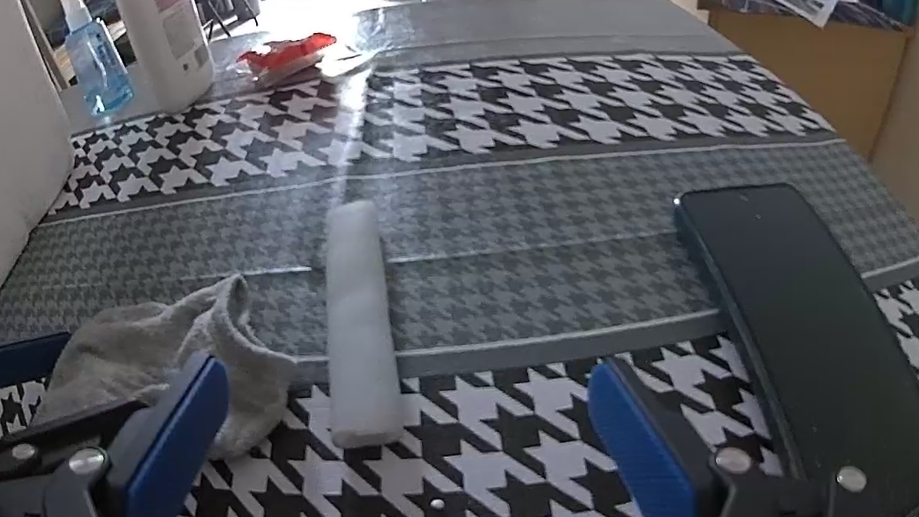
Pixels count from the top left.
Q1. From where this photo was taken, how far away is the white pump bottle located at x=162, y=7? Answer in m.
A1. 0.291 metres.

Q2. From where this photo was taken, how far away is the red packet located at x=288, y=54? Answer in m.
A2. 0.327 metres.

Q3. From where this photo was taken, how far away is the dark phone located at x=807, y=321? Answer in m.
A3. 0.125 metres.

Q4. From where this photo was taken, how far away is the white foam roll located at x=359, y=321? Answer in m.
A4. 0.162 metres.

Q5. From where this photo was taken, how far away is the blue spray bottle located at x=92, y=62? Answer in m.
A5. 0.349 metres.

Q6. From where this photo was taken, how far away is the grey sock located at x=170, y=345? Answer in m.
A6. 0.164 metres.

